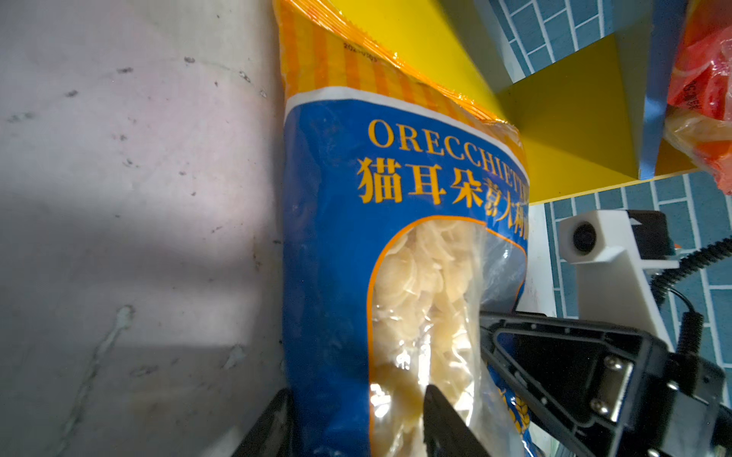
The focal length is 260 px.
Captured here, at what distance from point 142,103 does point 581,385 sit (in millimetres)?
211

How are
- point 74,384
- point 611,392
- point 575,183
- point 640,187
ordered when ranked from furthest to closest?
point 640,187
point 575,183
point 611,392
point 74,384

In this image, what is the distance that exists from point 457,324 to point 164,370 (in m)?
0.111

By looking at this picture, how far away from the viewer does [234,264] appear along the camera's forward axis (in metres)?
0.101

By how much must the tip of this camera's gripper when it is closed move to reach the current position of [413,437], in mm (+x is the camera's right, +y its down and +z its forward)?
(22, 14, 0)

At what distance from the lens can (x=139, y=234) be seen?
82 millimetres

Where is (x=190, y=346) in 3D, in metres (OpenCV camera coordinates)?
(-0.057, 0.032, 0.089)

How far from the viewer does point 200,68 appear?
0.327 feet

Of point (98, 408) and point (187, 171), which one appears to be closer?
point (98, 408)

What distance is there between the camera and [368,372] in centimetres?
9.0

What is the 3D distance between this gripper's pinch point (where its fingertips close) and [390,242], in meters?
0.055

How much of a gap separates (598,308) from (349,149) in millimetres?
174

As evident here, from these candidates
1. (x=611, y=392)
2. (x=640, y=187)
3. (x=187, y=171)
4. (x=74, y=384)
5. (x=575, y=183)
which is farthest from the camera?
(x=640, y=187)

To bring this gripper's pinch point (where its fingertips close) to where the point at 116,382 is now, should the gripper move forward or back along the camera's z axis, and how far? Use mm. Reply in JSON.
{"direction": "back", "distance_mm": 19}

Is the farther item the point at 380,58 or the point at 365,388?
the point at 380,58

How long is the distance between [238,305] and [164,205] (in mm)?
42

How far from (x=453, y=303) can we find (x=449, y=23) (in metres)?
0.273

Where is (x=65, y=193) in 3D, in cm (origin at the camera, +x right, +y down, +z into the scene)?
(-8.2, -1.5, 7.2)

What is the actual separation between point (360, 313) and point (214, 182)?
0.073 m

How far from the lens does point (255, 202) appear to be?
0.110 meters

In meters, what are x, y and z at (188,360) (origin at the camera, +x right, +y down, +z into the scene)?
(-0.057, 0.036, 0.088)

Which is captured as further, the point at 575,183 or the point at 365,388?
the point at 575,183

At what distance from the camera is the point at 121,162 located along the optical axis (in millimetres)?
81

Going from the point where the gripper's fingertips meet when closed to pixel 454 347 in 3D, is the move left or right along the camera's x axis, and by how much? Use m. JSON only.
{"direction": "right", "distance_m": 0.044}

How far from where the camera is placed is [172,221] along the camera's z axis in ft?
0.291

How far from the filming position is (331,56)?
112 millimetres

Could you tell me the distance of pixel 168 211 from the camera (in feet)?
0.289
